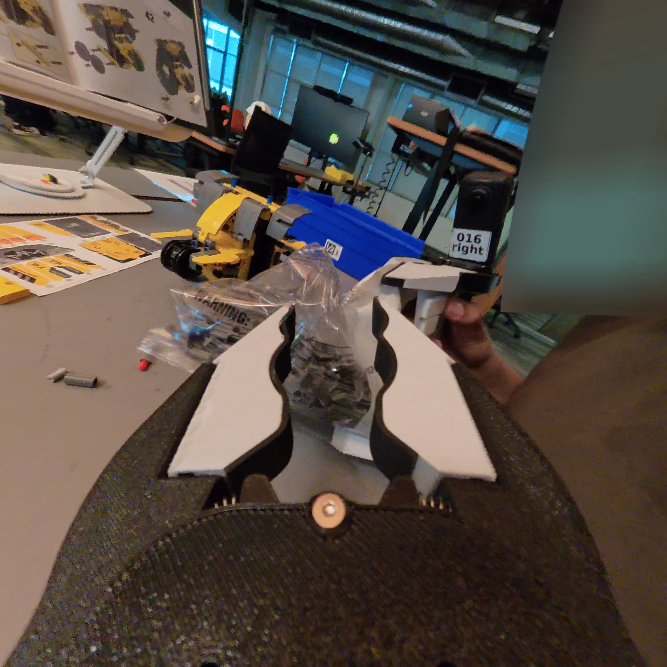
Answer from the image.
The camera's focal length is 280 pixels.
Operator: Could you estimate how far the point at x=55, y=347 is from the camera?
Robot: It's 20.6 cm away.
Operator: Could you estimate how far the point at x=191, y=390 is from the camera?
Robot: It's 8.3 cm away.
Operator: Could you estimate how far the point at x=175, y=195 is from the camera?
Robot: It's 59.8 cm away.
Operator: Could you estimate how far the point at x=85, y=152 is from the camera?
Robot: It's 299.8 cm away.
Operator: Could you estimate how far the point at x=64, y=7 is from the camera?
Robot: It's 29.3 cm away.
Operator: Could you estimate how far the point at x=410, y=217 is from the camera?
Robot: It's 175.1 cm away.
